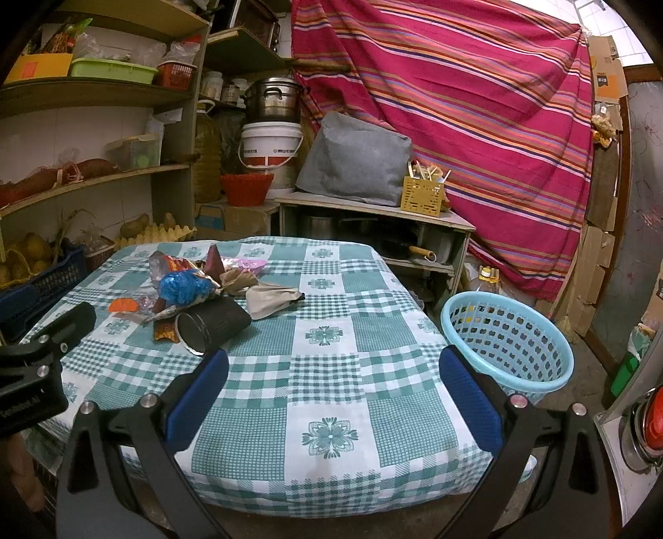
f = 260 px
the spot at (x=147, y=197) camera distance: 883 mm.
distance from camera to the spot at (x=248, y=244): 605 mm.
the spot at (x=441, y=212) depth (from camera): 1004 mm.
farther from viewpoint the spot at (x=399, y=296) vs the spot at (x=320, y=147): The spot at (x=320, y=147).
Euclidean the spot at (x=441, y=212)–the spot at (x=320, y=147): 592 mm.
